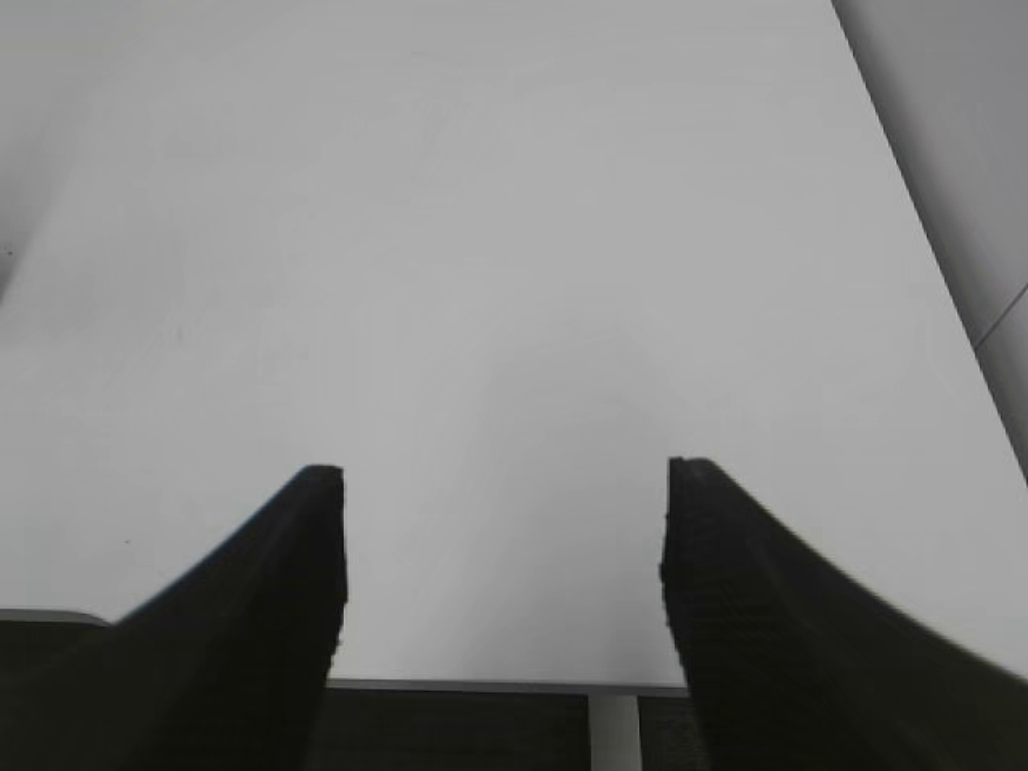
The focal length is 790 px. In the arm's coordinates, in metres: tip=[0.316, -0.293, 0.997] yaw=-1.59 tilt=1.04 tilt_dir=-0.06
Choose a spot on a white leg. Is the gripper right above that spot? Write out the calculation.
White leg: pixel (612, 733)
Where the gripper would land: (457, 763)
Gap right in the image ≈ 0.074 m
Gap up in the image ≈ 0.021 m
Image right, in the arm's axes = (cos(yaw), sin(yaw)) = (cos(-1.59), sin(-1.59)) = (-0.019, -1.000)
Image up, in the arm's axes = (-sin(yaw), cos(yaw)) = (1.000, -0.019)
Move = gap right × image right + gap up × image up = 0.074 × (-0.019, -1.000) + 0.021 × (1.000, -0.019) = (0.020, -0.074) m
New position = tip + move = (0.316, -0.293) + (0.020, -0.074) = (0.336, -0.367) m
Distance to move = √(0.020² + (-0.074)²) = 0.077 m
Lined up (within 0.02 m)? 0.077 ≥ 0.02, so no
